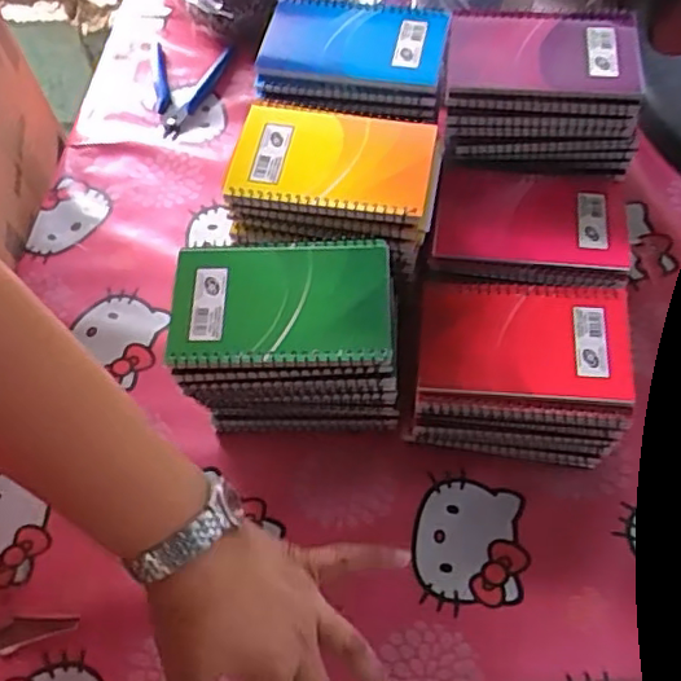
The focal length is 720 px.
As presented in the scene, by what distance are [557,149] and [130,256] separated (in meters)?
0.349

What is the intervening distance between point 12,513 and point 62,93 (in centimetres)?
85.7

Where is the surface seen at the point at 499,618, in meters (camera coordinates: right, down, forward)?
(0.099, 0.173, 0.449)

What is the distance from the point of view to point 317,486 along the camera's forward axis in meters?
0.495

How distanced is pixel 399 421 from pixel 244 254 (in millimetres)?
159

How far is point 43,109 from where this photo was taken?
28.28 inches

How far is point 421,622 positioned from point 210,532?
0.542 ft

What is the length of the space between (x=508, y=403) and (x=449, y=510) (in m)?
0.087

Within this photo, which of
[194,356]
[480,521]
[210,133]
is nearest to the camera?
[194,356]

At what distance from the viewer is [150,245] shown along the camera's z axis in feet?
1.996

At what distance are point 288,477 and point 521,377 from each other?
172mm

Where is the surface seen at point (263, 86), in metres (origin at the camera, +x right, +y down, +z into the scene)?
(-0.056, -0.186, 0.527)

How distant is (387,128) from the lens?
50.5 centimetres

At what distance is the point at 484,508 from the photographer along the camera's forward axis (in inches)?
19.02

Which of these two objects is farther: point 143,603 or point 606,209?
point 606,209

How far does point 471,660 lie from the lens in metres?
0.438

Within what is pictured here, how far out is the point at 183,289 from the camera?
44.5 centimetres

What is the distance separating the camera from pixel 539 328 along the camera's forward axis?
1.547ft

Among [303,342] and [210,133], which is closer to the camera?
[303,342]

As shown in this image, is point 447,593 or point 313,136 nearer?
point 447,593

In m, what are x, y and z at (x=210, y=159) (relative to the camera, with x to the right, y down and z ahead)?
(-0.118, -0.163, 0.652)

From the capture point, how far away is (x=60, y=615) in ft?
1.505

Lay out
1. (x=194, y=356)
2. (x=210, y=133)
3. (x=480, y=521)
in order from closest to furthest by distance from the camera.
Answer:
(x=194, y=356), (x=480, y=521), (x=210, y=133)
